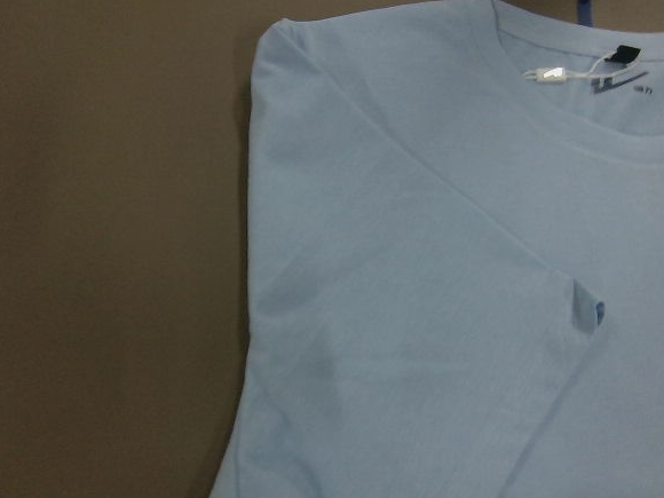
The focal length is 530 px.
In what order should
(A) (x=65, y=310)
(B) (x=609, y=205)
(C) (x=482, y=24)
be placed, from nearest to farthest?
(A) (x=65, y=310), (B) (x=609, y=205), (C) (x=482, y=24)

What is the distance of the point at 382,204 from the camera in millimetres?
280

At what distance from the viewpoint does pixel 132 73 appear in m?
0.286

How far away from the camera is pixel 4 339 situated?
234mm

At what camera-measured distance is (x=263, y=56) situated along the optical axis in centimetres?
29.7

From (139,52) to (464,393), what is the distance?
24.6cm

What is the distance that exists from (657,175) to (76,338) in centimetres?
32.3

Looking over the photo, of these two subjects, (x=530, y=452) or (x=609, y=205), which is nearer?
(x=530, y=452)

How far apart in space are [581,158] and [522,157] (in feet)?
0.118

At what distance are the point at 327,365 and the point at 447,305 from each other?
2.64 inches

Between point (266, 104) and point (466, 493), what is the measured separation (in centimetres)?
21.6

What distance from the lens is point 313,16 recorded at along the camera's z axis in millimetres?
314

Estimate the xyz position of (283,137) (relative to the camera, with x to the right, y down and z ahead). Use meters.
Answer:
(-0.026, -0.060, 0.285)

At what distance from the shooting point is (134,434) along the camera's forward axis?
0.229m

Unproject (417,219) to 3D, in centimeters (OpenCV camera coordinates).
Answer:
(4.5, -1.6, 28.0)

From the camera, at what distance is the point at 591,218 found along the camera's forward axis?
0.964 feet

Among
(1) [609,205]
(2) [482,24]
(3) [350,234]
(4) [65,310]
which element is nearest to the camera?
(4) [65,310]

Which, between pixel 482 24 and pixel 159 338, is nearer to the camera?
pixel 159 338

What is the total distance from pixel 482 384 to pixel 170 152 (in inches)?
7.59

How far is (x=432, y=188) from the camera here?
287 mm

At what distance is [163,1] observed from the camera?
0.304 metres

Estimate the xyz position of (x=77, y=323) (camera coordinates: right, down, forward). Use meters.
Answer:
(-0.115, 0.034, 0.241)

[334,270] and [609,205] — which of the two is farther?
[609,205]
